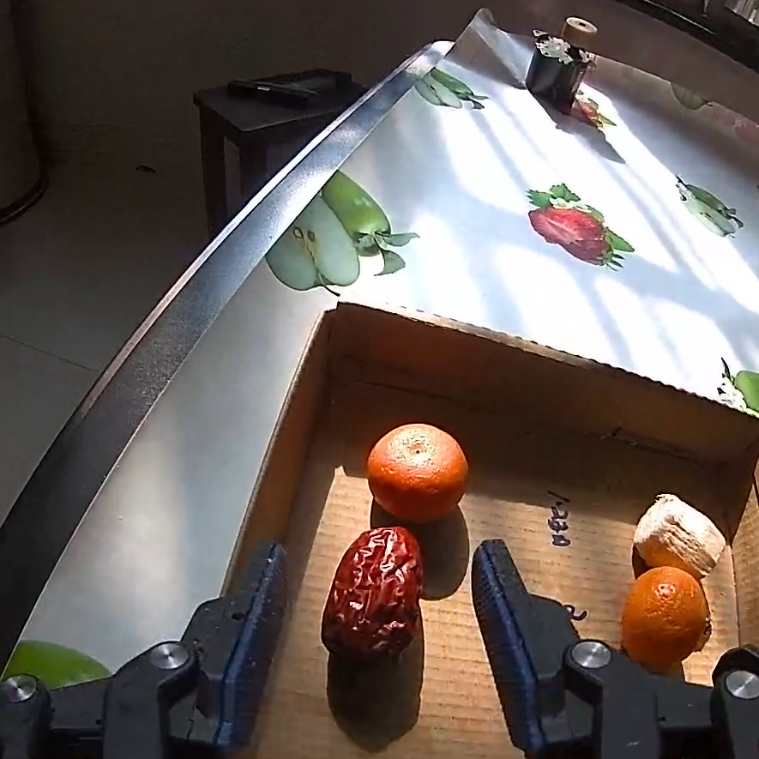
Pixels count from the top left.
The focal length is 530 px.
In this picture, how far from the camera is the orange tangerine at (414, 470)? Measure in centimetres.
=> ~16.5cm
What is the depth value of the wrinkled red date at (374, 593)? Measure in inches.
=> ~5.6in
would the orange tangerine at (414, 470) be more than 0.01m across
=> yes
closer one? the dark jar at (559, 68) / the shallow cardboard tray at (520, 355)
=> the shallow cardboard tray
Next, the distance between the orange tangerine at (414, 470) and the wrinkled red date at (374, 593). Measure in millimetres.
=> ~42mm
